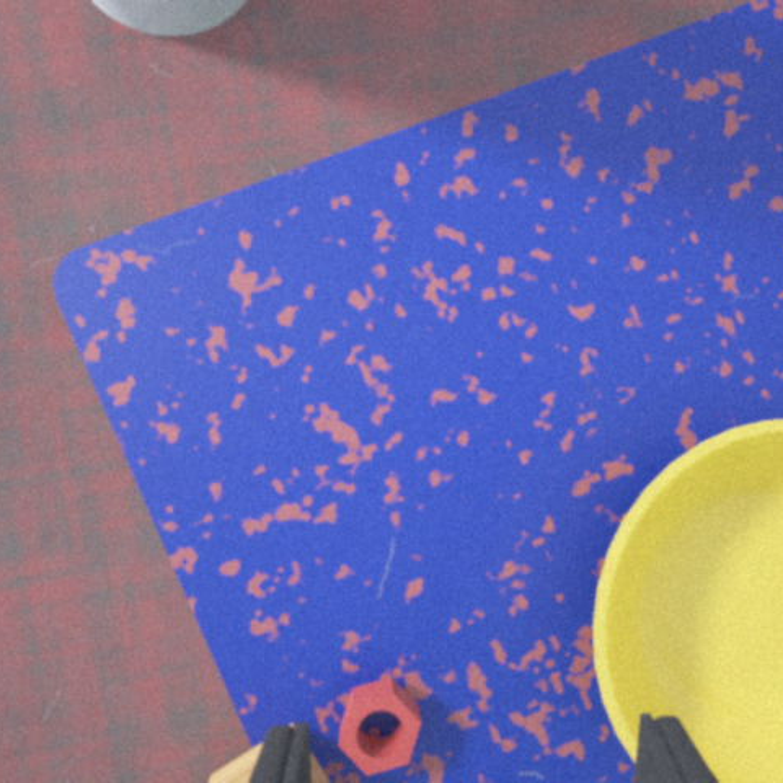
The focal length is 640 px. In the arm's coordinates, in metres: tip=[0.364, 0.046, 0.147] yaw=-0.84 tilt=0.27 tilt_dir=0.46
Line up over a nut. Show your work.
Nut: pixel (382, 747)
Going straight down, the gripper lands at: (434, 621)
Offset right in the picture ≈ -0.015 m
Offset up in the picture ≈ -0.031 m
Picture right, in the arm's axes = (cos(yaw), sin(yaw)) = (cos(-0.84), sin(-0.84)) = (0.667, -0.745)
Picture up, in the arm's axes = (-sin(yaw), cos(yaw)) = (0.745, 0.667)
Move = offset right * picture right + offset up * picture up = -0.015 * (0.667, -0.745) + (-0.031) * (0.745, 0.667) = (-0.033, -0.010) m
Target = tip + move = (0.364, 0.046) + (-0.033, -0.010) = (0.331, 0.036) m
Distance to move = sqrt((-0.033)^2 + (-0.010)^2) = 0.034 m
Lined up already (within 0.02 m)? 0.034 >= 0.02, so no
